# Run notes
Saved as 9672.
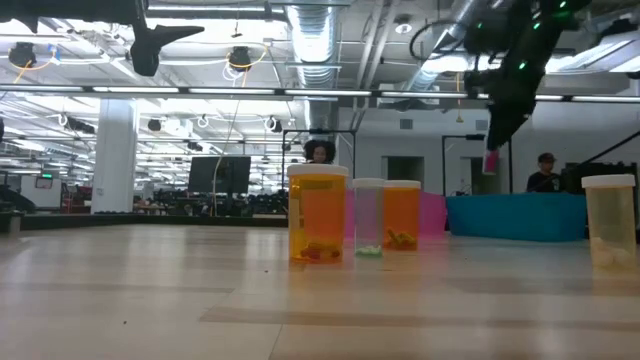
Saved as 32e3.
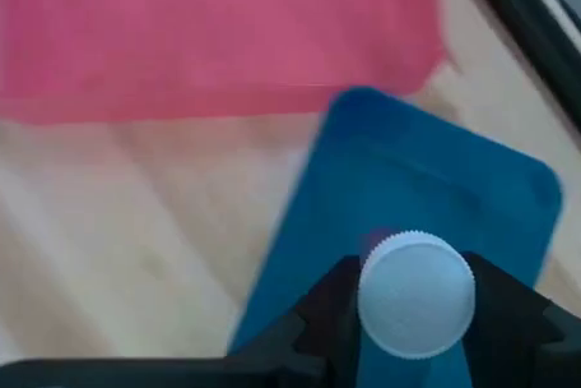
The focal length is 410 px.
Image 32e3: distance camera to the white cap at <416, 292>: 83 millimeters
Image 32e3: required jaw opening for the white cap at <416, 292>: 23 millimeters
